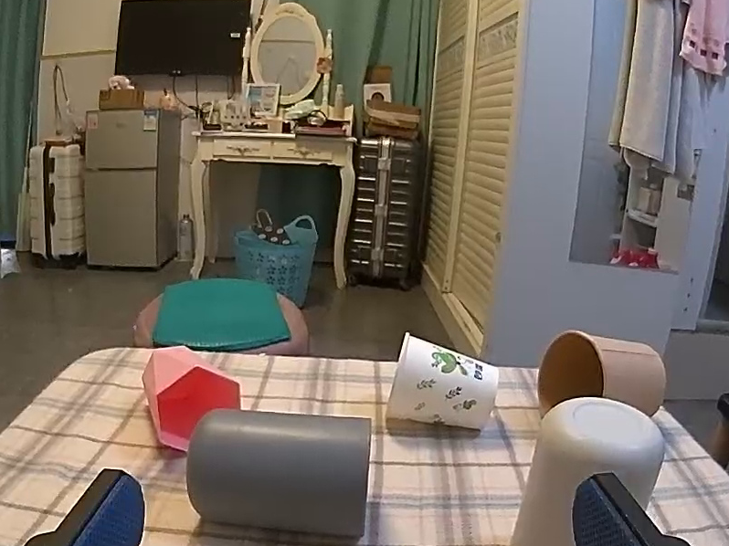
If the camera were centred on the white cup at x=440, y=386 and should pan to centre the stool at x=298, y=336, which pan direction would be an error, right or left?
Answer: Right
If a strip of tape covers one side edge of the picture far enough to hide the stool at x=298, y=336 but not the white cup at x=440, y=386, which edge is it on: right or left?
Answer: Left
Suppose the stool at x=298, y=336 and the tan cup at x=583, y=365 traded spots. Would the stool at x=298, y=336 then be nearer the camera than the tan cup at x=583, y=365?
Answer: Yes
